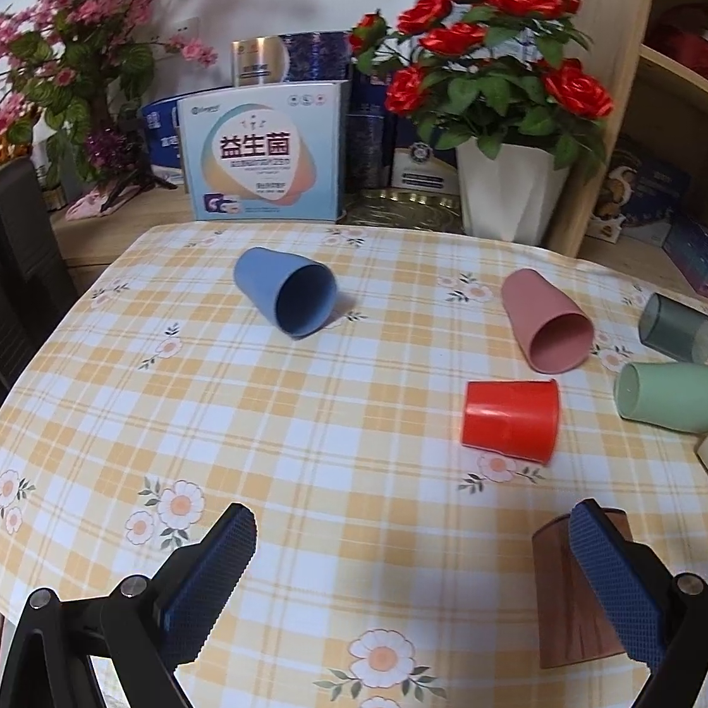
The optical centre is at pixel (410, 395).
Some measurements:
> camera frame is x right, y down, z forward. where is the boxed product, in inches?
(-8.7, -14.2, 19.1)
